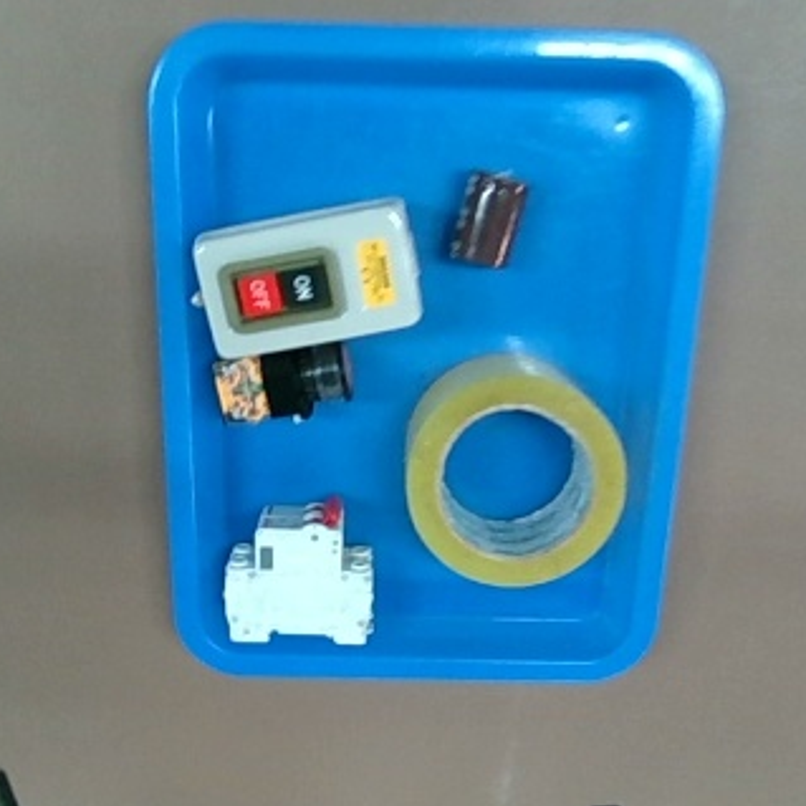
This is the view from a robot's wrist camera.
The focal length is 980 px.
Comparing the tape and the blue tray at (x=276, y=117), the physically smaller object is the tape.
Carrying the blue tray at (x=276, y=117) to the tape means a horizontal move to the right in the frame.
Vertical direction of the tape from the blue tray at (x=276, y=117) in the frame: down
